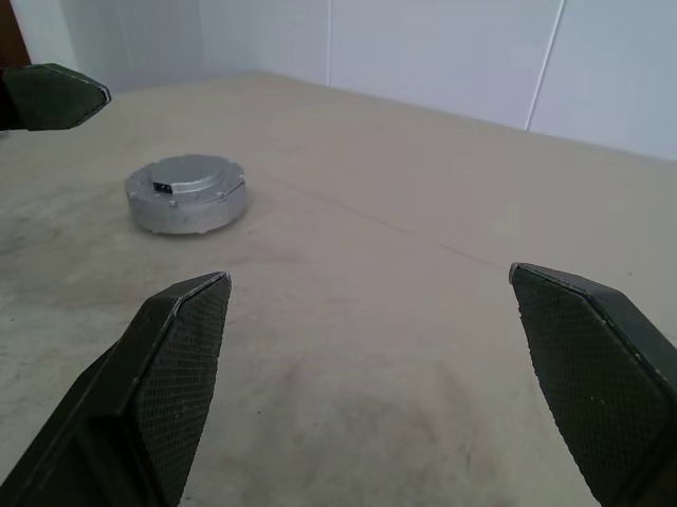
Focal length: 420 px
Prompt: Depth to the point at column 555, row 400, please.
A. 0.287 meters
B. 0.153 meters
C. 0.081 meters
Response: C. 0.081 meters

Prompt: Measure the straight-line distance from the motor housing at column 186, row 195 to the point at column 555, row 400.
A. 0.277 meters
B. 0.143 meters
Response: A. 0.277 meters

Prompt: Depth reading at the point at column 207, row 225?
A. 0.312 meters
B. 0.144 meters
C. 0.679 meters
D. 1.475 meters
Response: A. 0.312 meters

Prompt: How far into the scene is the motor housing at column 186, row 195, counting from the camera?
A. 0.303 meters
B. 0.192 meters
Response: A. 0.303 meters

